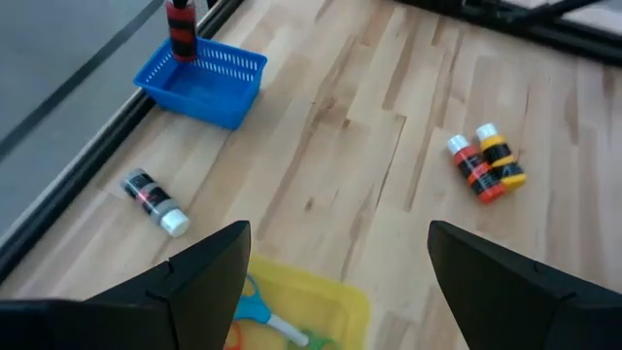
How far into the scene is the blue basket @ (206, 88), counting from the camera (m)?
~0.49 m
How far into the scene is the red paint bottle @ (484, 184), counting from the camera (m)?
~0.41 m
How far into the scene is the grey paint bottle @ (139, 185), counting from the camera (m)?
~0.38 m
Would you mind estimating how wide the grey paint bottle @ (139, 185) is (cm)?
~3 cm
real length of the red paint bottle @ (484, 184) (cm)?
~10 cm
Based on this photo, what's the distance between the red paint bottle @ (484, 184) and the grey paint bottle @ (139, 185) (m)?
~0.44 m
